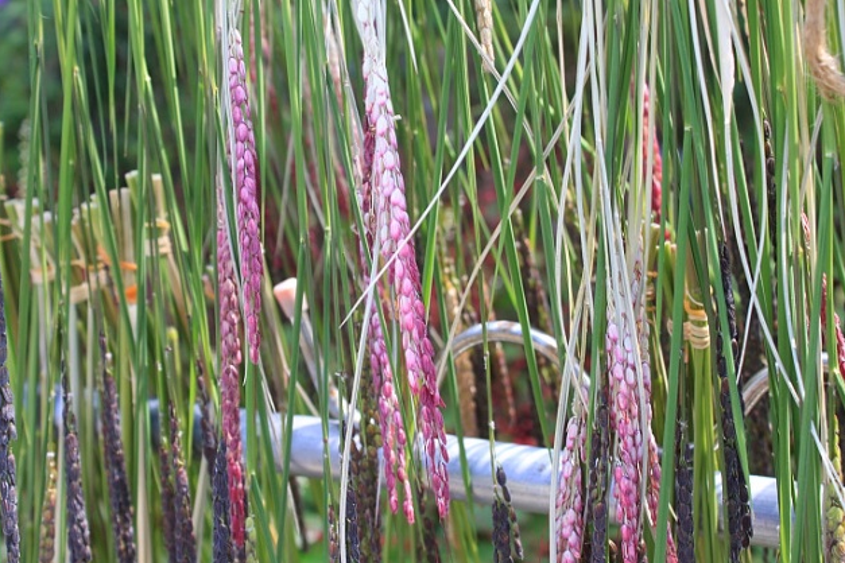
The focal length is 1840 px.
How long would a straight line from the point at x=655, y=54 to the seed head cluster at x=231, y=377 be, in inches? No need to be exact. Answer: About 9 inches
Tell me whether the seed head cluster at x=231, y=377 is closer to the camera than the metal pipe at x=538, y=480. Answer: Yes
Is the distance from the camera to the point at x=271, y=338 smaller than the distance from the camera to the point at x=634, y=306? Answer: No
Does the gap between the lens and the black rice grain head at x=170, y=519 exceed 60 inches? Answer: No
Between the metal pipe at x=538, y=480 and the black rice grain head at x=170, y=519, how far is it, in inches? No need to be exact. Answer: About 7 inches
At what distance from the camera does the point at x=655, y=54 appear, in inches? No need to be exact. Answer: About 28 inches
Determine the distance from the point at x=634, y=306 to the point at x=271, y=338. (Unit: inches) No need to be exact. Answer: About 14 inches
